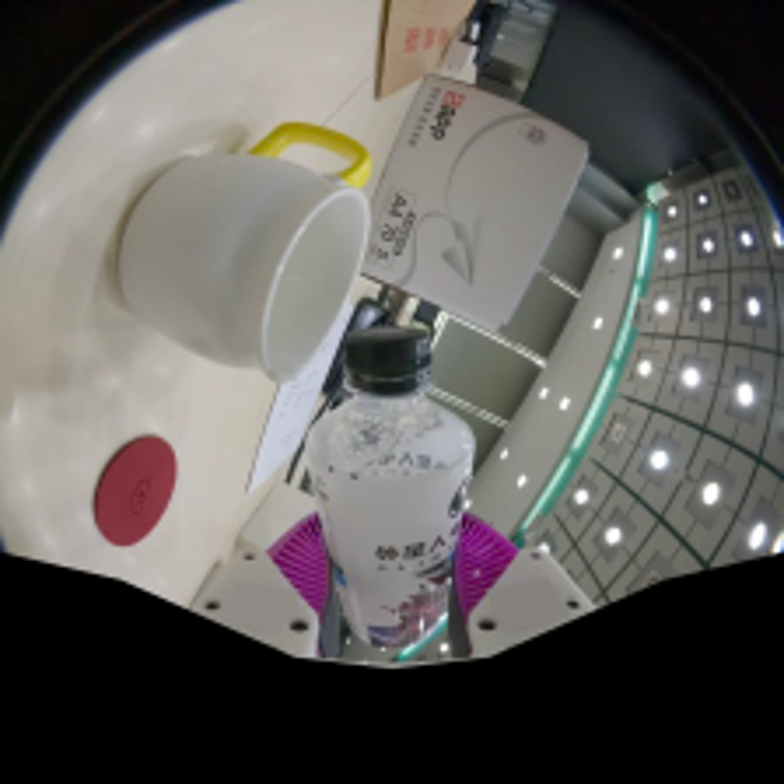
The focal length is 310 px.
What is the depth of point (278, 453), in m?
0.46
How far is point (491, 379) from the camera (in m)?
5.14
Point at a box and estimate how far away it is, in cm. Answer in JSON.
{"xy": [474, 190], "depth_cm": 29.8}
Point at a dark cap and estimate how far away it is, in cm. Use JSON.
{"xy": [383, 362], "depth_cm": 8.6}
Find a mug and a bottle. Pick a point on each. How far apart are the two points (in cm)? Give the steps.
Mug: at (250, 260), depth: about 7.2 cm
Bottle: at (390, 470), depth: about 8.1 cm
Offset in the image plane: about 6.9 cm
Depth offset = 8.1 - 7.2 = 0.9 cm
Straight-line distance = sqrt(offset in the image plane^2 + depth offset^2) = sqrt(6.9^2 + 0.9^2) = 7.0 cm
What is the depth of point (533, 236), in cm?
30.7
